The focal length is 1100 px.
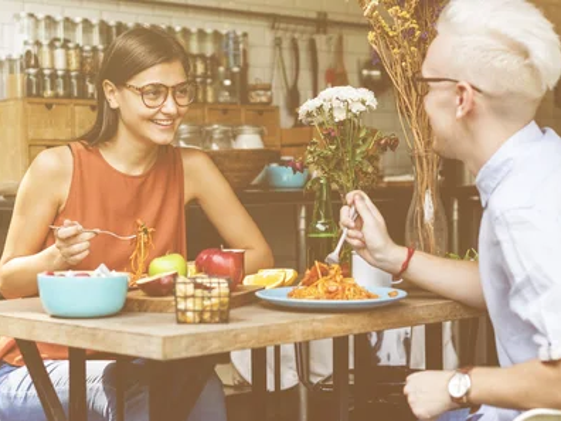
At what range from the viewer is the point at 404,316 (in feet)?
7.57

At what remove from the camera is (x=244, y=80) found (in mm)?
6719

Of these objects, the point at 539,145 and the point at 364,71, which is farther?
the point at 364,71

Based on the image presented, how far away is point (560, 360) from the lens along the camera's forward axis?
1772 mm

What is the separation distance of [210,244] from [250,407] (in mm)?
854

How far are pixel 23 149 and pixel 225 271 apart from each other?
324 centimetres

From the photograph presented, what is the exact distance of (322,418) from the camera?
5.44 metres

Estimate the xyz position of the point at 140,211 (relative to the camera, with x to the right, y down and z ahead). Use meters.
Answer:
(-0.40, 0.00, 3.22)

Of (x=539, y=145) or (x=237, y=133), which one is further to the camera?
(x=237, y=133)

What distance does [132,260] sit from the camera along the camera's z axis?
2769 millimetres

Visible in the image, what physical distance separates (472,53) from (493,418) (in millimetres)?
686

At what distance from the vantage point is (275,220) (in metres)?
6.47

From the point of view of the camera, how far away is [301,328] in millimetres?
2108

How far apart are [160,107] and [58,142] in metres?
2.62

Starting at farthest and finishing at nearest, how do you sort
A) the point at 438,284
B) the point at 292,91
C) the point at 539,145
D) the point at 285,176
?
the point at 292,91
the point at 285,176
the point at 438,284
the point at 539,145

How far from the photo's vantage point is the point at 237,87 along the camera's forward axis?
21.6 feet

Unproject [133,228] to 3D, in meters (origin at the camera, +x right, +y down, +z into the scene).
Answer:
(-0.42, 0.05, 3.19)

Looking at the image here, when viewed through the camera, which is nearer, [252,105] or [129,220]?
[129,220]

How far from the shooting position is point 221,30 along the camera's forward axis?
6734 millimetres

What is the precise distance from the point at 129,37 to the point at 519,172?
152cm

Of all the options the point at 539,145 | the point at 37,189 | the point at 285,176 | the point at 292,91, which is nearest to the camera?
the point at 539,145

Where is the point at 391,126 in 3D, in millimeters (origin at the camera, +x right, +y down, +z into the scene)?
(784, -590, 7763)

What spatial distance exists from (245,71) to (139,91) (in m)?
3.66
